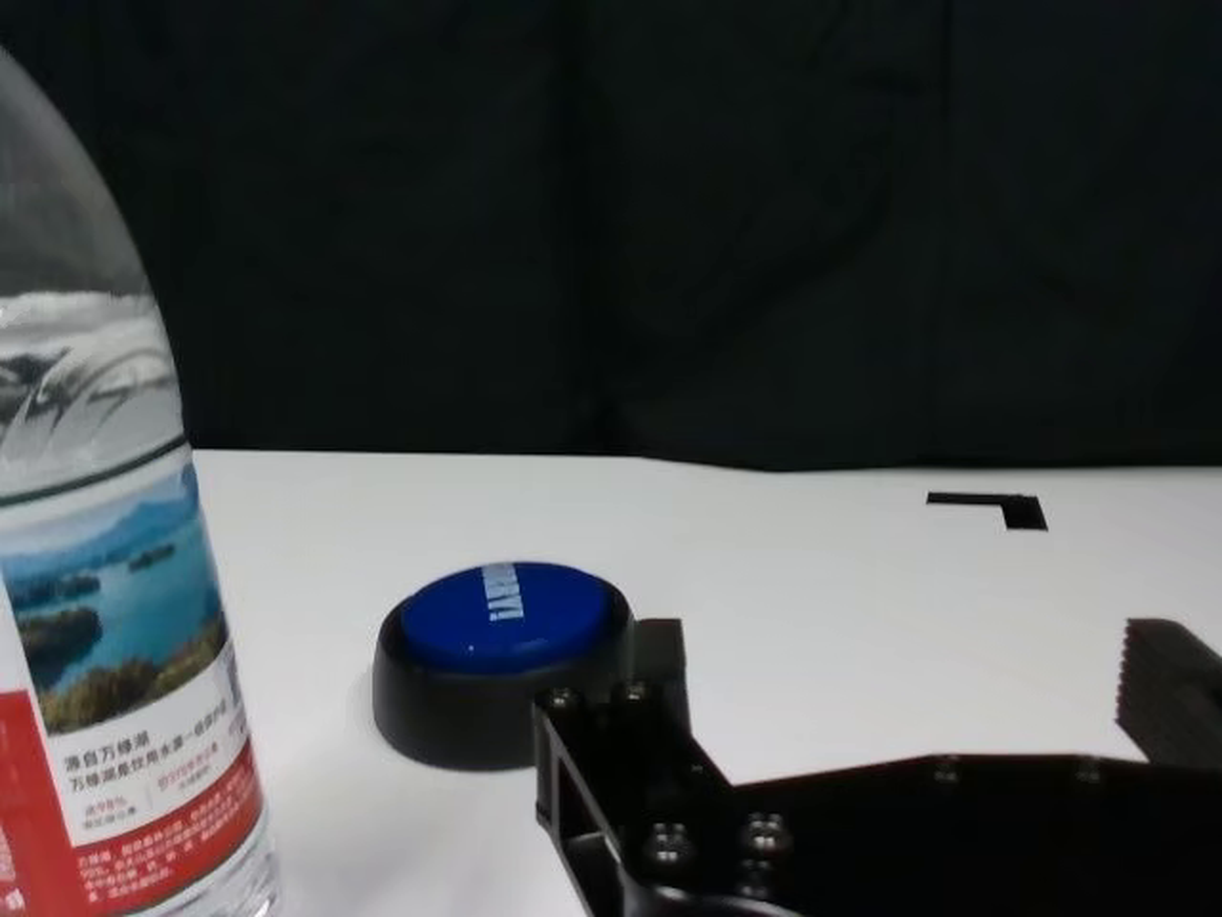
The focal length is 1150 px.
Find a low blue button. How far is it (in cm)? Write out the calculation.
Pixel: (499, 619)
Endpoints: (400, 618), (606, 618)
Apparent size = 606 - 400 = 206 px
Actual size ≈ 6.4 cm
Distance = focal length · actual size / apparent size = 1150 · 6.4 / 206 = 35.7 cm
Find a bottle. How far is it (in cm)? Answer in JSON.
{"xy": [134, 812], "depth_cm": 23.0}
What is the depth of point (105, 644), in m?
0.218
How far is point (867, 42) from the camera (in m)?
0.488
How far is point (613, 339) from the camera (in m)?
0.587
